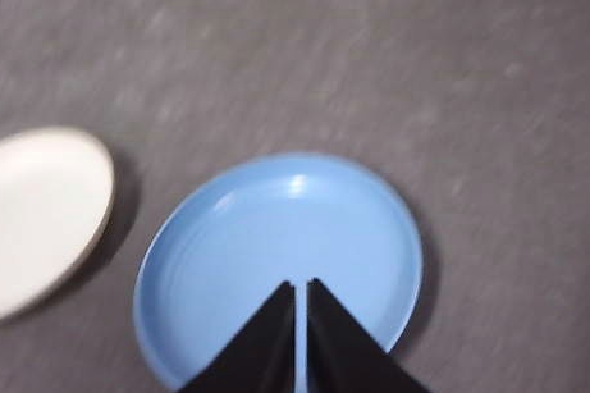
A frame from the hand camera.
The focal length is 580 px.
### Hey, is the blue plate near (297,219) within 18 cm of your fingertips right now?
[1] Yes
[2] No
[2]

